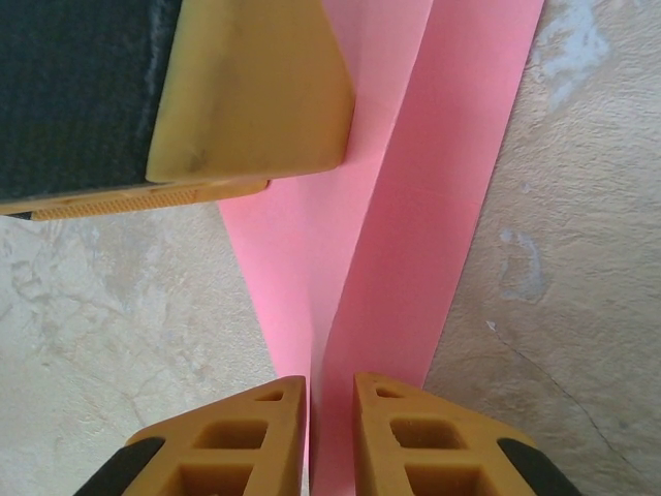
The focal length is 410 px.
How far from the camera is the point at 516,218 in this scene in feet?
0.266

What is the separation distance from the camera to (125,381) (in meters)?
0.160

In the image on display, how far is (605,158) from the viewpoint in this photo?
7.3 cm

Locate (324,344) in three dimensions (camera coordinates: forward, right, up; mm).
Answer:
(96, -1, -23)

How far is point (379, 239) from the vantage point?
0.090m

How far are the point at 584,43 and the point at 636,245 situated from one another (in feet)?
0.126

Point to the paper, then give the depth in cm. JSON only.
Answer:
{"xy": [454, 186], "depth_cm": 8.4}

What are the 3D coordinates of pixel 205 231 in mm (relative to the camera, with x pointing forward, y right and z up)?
(134, -41, 4)

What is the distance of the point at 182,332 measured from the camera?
0.461ft

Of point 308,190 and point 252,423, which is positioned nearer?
point 252,423

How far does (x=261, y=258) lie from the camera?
11.8 centimetres

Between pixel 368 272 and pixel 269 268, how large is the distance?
0.117 feet

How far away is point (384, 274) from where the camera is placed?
0.296 feet

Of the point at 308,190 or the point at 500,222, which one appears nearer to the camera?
the point at 500,222

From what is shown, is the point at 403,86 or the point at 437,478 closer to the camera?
the point at 437,478

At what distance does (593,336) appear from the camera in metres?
0.073

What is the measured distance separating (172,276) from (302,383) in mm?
79

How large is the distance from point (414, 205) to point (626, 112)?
0.133 feet
